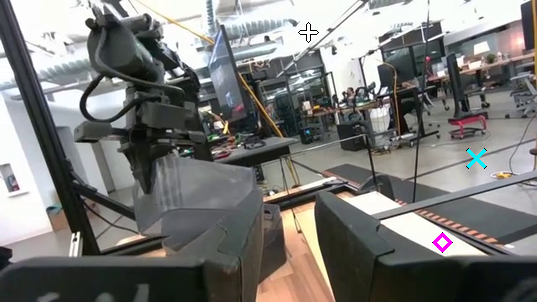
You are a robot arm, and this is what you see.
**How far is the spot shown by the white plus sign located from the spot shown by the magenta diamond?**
~5.08 meters.

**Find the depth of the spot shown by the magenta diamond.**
~0.39 meters.

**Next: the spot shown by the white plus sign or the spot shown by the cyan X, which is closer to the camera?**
The spot shown by the cyan X.

